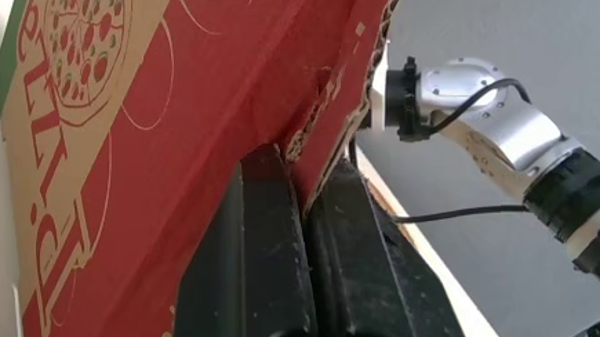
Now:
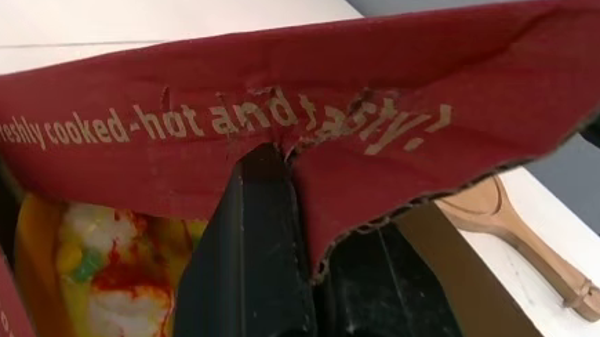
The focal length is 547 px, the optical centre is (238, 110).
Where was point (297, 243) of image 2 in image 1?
on the gripper
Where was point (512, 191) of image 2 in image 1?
hidden
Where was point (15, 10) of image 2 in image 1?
hidden
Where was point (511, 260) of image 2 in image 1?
hidden
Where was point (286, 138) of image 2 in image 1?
on the gripper
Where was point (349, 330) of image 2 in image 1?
on the gripper
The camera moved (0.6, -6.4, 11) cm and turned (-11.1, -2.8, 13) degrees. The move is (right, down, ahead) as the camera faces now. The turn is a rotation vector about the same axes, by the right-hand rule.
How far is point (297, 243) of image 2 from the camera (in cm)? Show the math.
In image 1: it moves with the camera, so can't triangulate
Depth by eye ≈ 6.5 cm
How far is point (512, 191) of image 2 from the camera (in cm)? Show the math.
In image 1: hidden, so can't triangulate
Depth by eye ≈ 54.3 cm
